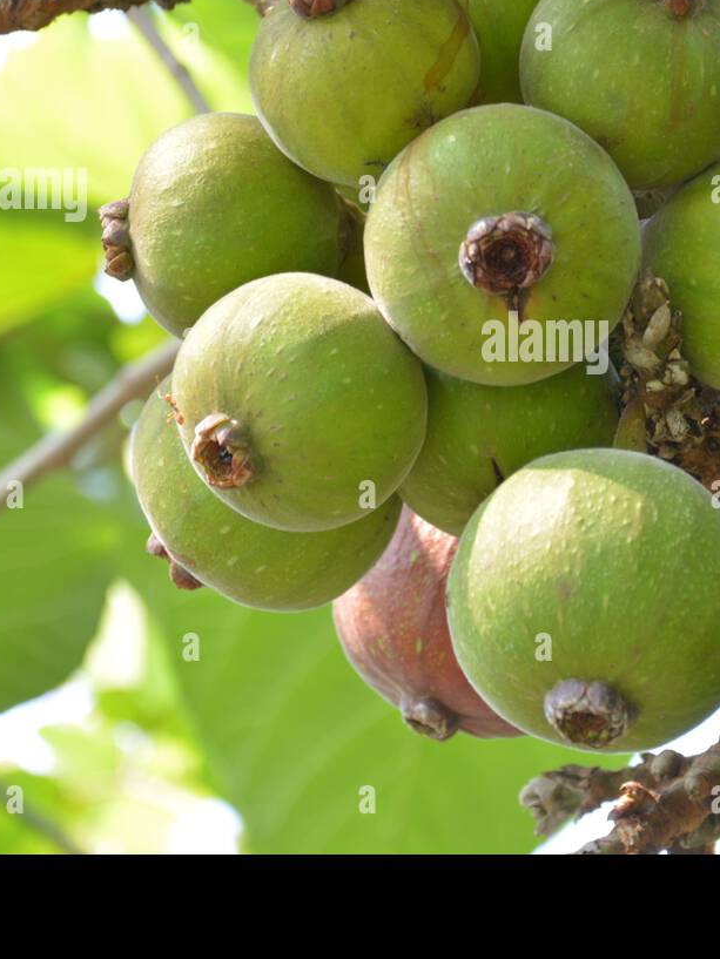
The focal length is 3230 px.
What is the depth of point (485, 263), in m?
0.516
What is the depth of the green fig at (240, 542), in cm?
54.5
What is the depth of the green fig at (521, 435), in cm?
53.5
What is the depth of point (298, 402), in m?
0.521
